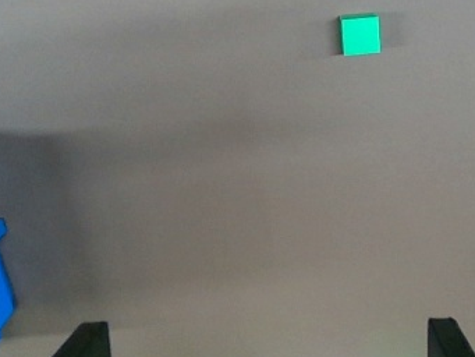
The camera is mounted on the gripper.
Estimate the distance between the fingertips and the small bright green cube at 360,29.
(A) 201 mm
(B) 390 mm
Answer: (B)
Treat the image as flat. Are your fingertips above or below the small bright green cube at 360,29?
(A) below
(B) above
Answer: (A)
